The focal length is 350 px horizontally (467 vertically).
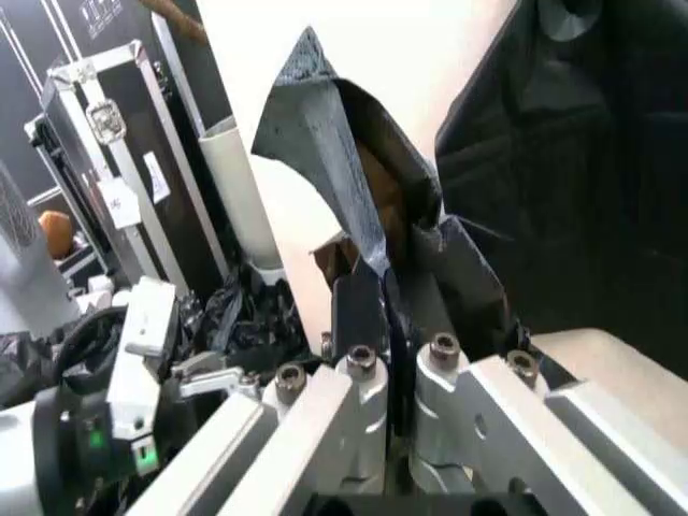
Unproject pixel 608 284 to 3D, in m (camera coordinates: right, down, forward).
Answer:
(0.329, 0.024, 0.429)

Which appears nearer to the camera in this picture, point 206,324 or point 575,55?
point 575,55

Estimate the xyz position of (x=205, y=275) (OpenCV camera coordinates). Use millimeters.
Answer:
(-455, 41, 1158)

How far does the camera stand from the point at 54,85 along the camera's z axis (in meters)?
0.850

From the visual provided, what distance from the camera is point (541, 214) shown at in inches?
17.26

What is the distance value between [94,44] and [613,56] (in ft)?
5.936

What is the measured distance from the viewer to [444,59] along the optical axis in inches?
18.03

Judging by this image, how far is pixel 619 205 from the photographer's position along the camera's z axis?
1.276 feet

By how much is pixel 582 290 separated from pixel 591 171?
0.125 metres

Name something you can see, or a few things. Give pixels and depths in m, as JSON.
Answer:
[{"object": "garbage bag", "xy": [323, 119], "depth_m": 0.118}]

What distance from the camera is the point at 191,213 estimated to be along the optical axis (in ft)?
3.641

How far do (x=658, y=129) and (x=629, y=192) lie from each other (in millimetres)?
60

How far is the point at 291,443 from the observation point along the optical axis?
0.215 ft

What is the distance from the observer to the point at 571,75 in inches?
14.64

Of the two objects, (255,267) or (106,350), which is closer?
(106,350)

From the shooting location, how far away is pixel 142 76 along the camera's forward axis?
0.980 metres

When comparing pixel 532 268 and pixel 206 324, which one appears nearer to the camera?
pixel 532 268
